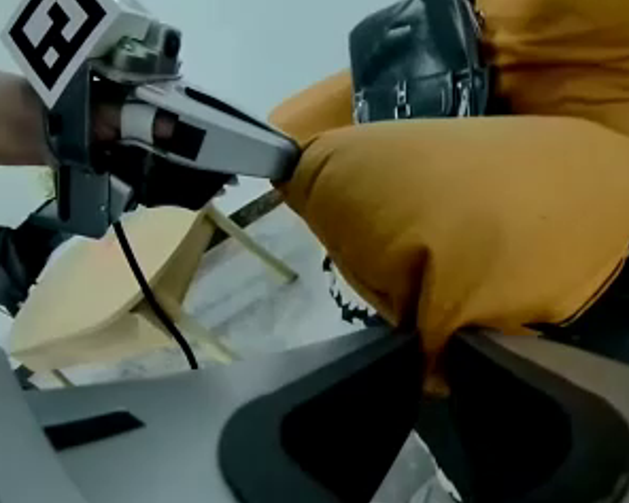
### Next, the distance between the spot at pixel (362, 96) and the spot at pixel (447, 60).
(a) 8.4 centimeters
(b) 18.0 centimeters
b

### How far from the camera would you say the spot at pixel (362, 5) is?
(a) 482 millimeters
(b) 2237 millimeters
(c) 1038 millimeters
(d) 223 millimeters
c

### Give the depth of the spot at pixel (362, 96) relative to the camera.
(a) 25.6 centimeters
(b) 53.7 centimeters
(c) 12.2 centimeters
b

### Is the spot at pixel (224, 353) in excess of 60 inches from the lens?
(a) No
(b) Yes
a

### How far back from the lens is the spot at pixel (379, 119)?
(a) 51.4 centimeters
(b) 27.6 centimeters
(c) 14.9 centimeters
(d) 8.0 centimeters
a

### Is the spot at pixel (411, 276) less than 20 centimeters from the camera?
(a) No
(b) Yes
b

